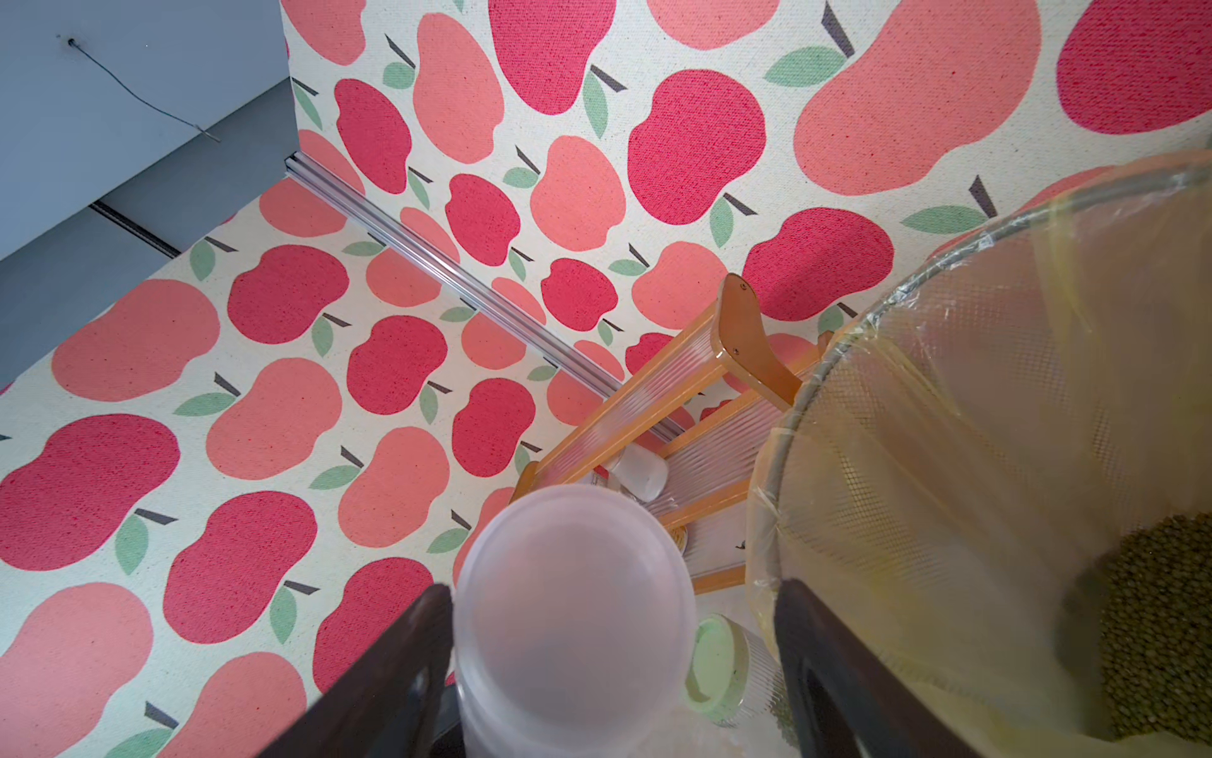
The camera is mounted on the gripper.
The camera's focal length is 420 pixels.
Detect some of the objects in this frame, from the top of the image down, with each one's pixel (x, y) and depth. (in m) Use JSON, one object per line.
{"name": "white plastic cup", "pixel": [644, 473], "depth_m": 0.623}
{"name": "yellow mesh basket", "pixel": [951, 478], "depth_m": 0.271}
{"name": "white plastic cup", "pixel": [574, 620], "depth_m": 0.088}
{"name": "jar with green lid", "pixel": [732, 678], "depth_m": 0.368}

